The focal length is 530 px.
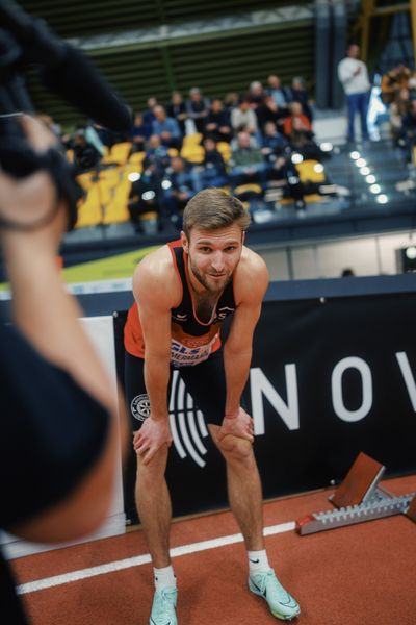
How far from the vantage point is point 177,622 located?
2.24m

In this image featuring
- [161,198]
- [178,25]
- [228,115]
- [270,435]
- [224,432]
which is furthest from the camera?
[178,25]

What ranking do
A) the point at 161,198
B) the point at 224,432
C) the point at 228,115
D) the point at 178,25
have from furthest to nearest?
the point at 178,25 → the point at 228,115 → the point at 161,198 → the point at 224,432

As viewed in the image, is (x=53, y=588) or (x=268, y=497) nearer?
(x=53, y=588)

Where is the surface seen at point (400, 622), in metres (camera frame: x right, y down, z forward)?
(0.78, 1.24, 2.13)

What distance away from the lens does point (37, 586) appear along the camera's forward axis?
2.61 metres

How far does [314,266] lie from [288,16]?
8298 mm

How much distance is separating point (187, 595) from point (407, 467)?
188cm

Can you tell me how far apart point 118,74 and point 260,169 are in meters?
8.63

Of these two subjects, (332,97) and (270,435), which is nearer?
(270,435)

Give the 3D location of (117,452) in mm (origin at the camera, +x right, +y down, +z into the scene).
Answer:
(-109, 167, 633)

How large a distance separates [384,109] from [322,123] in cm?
456

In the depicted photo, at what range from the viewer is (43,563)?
2.87 m

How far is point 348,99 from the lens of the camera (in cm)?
1069

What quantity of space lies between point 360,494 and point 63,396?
287 centimetres

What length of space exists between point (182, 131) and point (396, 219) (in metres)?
4.86

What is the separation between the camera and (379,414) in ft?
11.6

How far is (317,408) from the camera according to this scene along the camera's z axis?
135 inches

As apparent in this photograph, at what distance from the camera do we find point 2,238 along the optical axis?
0.60 m

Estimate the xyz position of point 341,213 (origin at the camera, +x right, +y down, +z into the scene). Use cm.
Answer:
(241, -179, 955)

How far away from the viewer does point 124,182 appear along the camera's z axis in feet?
30.2

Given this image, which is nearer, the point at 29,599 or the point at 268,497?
the point at 29,599

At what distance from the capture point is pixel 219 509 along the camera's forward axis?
10.8 feet
